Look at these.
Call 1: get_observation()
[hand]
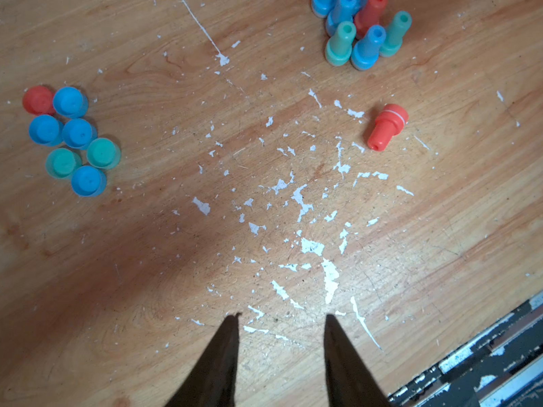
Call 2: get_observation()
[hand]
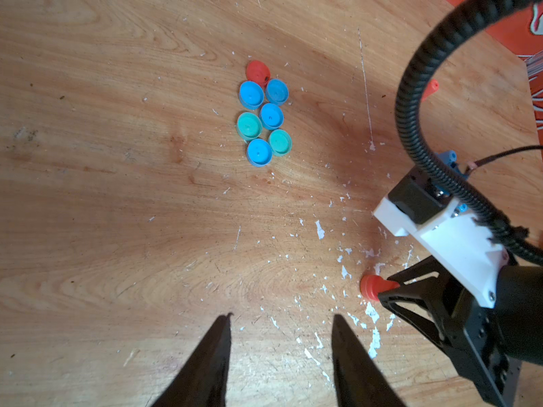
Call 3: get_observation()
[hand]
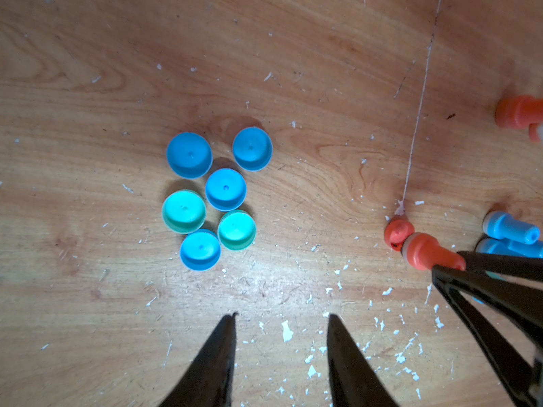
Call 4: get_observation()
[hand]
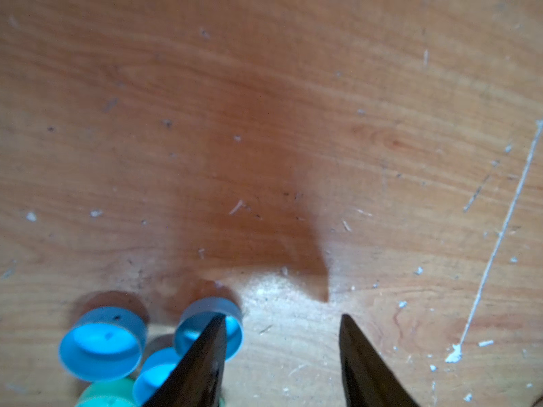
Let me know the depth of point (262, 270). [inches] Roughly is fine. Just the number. 4
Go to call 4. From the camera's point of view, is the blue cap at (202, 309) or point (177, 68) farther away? blue cap at (202, 309)
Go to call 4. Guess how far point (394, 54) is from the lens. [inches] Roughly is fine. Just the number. 3
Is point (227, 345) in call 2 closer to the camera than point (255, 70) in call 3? yes
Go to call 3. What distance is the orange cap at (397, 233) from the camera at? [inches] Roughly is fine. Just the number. 8
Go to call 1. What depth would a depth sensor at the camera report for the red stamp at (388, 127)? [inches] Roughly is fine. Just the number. 8
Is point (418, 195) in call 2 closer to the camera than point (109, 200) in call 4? no
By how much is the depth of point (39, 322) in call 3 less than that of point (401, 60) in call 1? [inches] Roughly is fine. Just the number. 3
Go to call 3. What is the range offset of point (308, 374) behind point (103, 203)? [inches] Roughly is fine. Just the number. 3
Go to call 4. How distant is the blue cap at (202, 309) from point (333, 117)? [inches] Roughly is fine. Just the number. 3
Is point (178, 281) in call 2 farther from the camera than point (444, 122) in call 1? no
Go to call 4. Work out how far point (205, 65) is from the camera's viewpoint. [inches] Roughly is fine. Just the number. 3
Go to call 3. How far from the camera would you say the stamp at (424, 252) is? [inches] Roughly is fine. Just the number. 7
